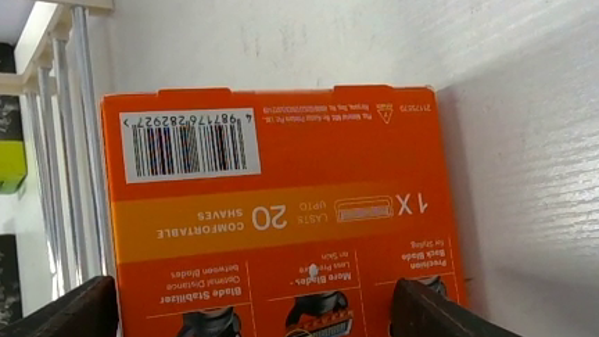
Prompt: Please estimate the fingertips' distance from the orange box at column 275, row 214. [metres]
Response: 0.021

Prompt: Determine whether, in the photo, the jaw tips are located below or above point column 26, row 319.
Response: above

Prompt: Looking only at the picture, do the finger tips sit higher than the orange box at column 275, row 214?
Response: no

